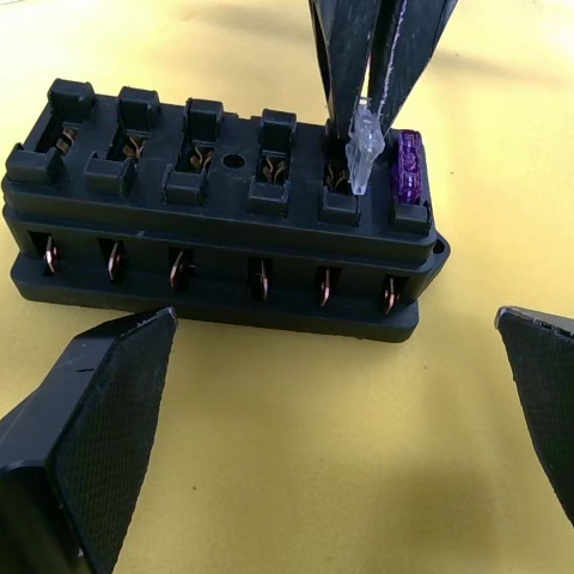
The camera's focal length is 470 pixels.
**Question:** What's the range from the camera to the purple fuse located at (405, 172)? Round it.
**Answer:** ~10 centimetres

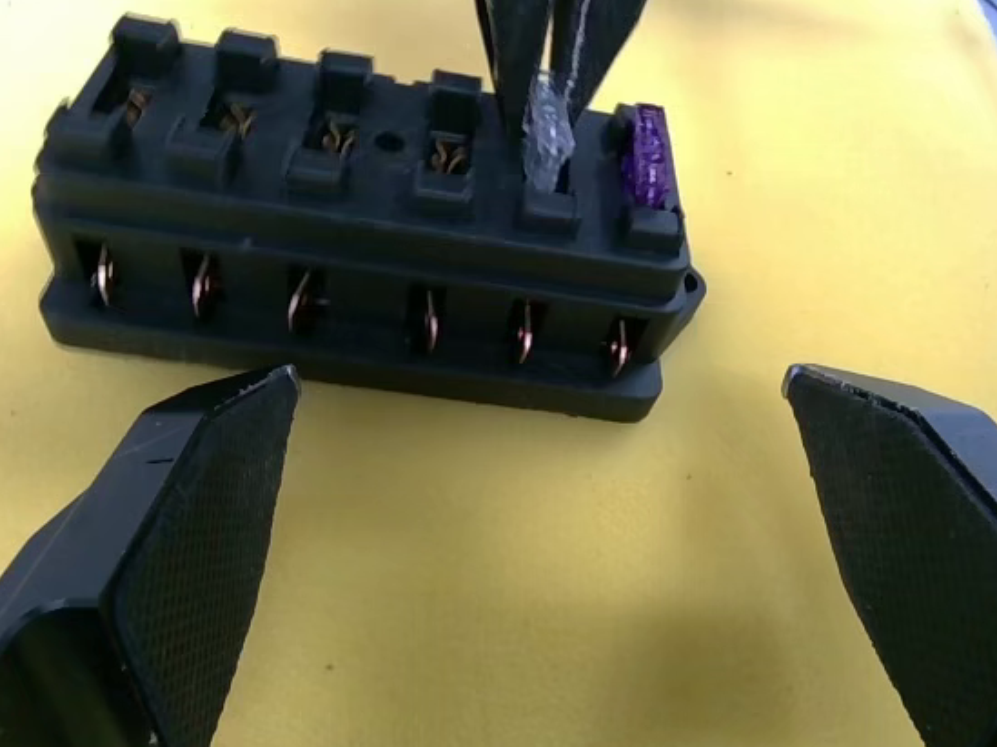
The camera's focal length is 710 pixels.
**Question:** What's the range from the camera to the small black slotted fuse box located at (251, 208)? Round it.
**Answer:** ~9 centimetres

